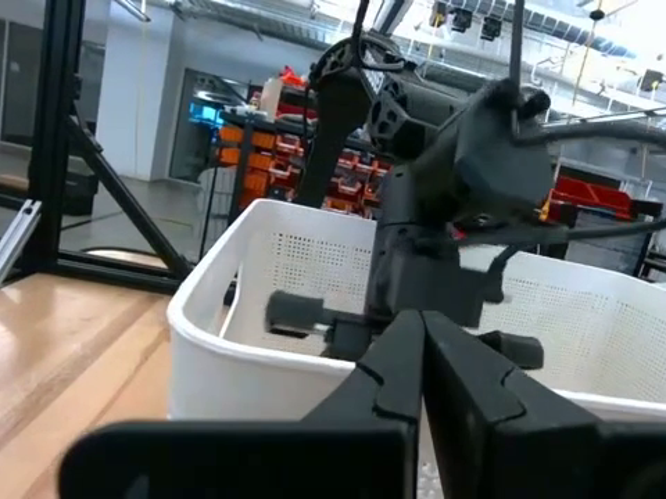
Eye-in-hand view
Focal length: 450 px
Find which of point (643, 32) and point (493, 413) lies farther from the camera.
point (643, 32)
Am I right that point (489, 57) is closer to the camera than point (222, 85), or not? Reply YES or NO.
YES
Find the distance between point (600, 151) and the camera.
approx. 4.57 meters
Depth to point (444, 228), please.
approx. 0.30 meters
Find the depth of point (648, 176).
approx. 4.48 meters
